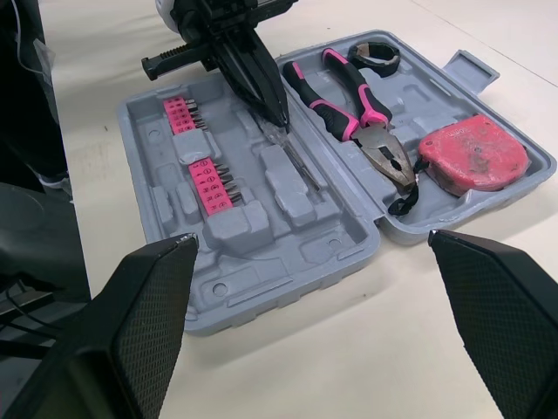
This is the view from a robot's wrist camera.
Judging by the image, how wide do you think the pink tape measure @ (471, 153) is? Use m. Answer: Roughly 0.063m
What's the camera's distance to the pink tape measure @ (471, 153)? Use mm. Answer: Roughly 229mm
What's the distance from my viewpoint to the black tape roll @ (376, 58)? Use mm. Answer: Roughly 317mm
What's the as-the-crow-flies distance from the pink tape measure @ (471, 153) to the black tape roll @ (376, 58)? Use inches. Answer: Roughly 5.5in
